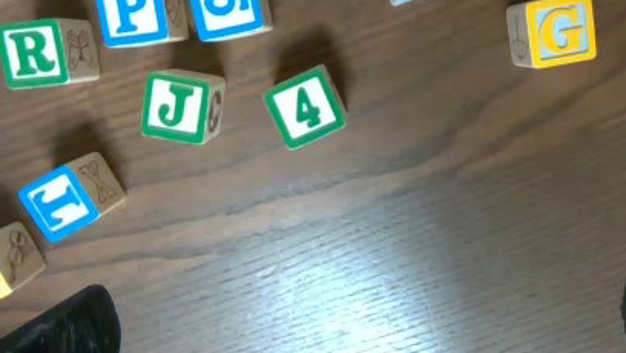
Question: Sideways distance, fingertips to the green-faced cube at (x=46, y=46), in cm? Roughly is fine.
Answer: left by 14

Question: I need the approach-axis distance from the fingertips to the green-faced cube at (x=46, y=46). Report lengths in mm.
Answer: 148

